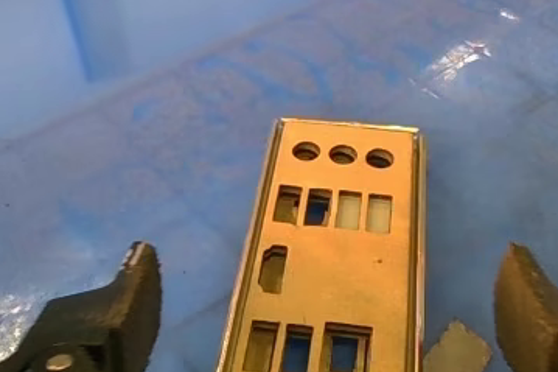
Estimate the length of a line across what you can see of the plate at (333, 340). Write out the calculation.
Real size ≈ 4.9 cm
Opposite edges: (224, 337), (421, 344)
Apparent size = √((421 − 224)² + (344 − 337)²) = 197 px
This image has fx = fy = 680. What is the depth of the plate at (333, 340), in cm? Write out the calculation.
Depth = focal length × real size / apparent size = 680 × 4.9 / 197 = 16.9 cm
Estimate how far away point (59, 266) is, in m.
0.19
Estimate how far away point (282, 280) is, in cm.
18.2
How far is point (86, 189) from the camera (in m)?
0.21
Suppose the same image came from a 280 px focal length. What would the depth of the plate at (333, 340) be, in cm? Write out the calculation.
Depth = focal length × real size / apparent size = 280 × 4.9 / 197 = 7.0 cm
